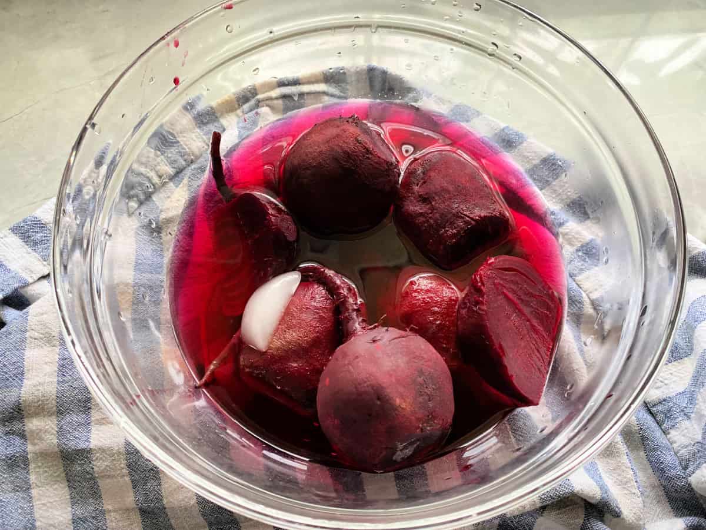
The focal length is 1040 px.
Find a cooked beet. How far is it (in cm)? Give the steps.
Pixel: (380, 387)
Opposite edges: (327, 268), (410, 462)
Span in pixels = sqrt((410 - 327)^2 + (462 - 268)^2) = 211 px
Real span: about 9.5 cm
Distance = focal length * real span / span in pixels = 1040 * 9.5 / 211 = 46.8 cm
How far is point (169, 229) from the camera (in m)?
0.577
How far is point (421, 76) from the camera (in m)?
0.632
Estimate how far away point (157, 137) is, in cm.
57.5
